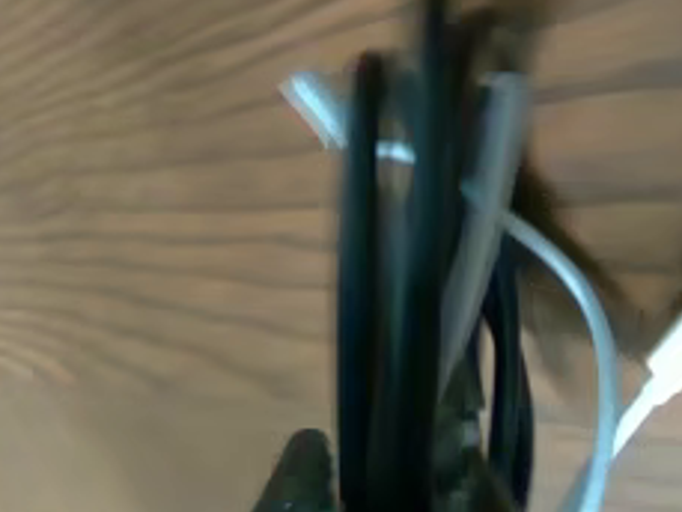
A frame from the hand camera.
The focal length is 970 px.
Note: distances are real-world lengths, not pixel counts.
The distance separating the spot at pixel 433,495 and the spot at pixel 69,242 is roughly 272 mm.
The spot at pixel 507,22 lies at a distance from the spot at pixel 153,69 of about 113 mm.
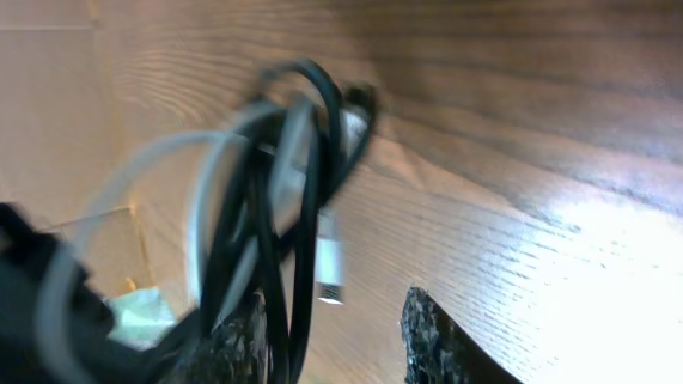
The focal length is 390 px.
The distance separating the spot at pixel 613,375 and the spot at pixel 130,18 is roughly 648 mm.
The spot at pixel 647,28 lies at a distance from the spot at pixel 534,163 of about 54 mm.
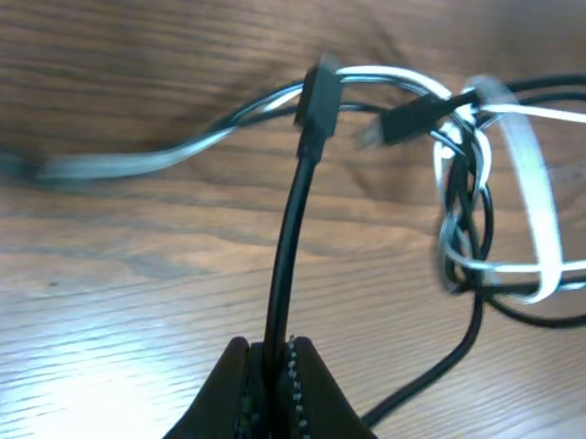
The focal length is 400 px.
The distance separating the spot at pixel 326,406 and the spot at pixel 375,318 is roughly 189 mm.
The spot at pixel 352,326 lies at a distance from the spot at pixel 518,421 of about 185 mm.
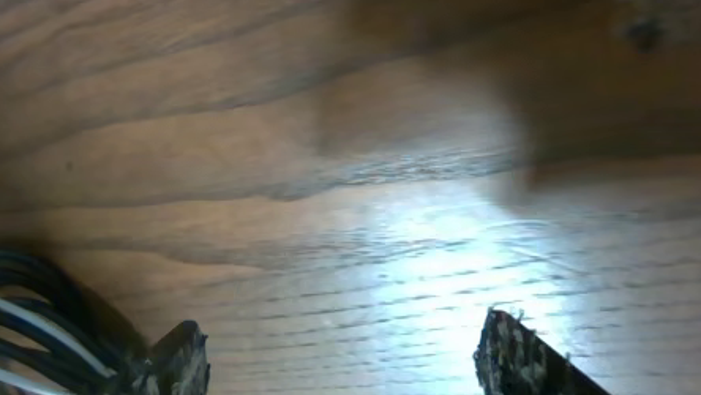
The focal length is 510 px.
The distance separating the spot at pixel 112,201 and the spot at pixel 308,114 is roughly 72 mm.
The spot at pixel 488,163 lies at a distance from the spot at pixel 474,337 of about 47 mm.
